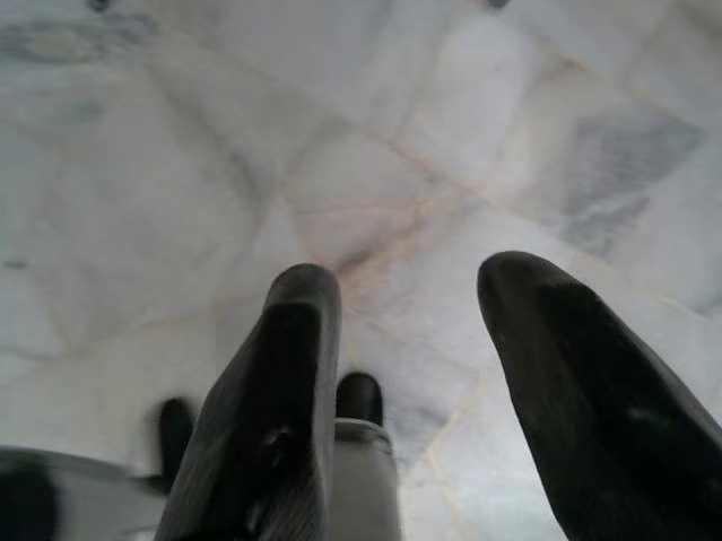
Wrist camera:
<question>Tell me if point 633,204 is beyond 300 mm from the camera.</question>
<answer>Yes.</answer>
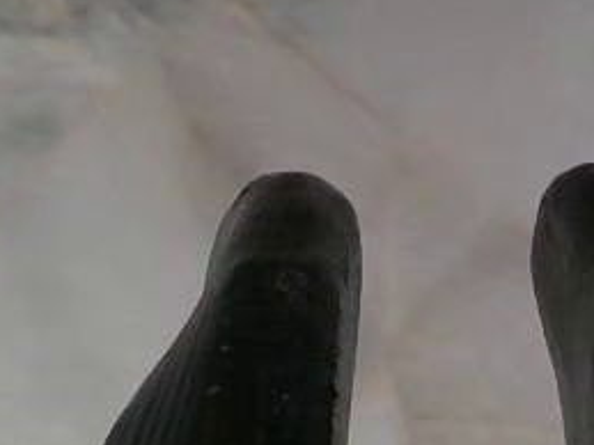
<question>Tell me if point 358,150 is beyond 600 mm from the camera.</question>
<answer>Yes.</answer>
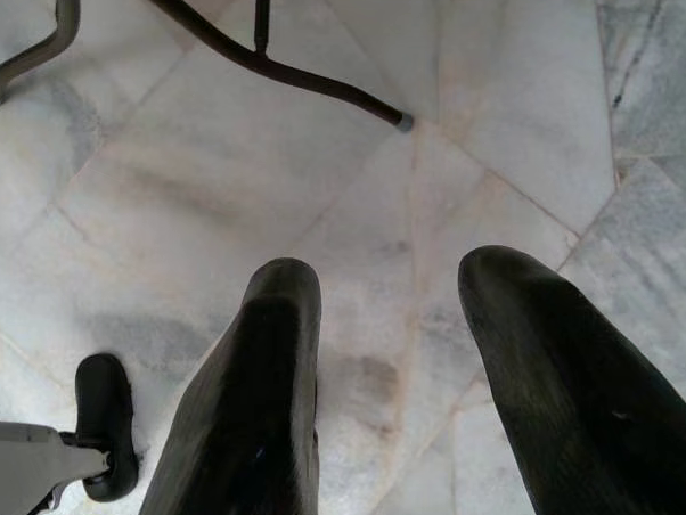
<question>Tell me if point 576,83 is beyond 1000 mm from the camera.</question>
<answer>No.</answer>
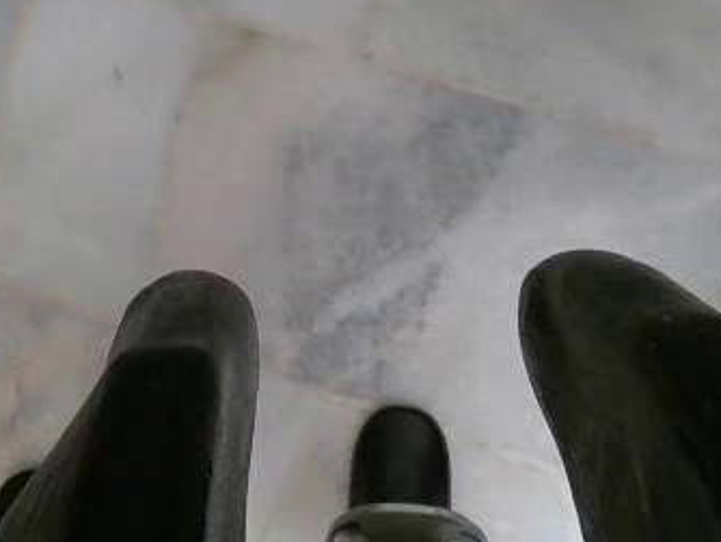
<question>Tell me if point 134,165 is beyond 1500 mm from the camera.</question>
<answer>No.</answer>
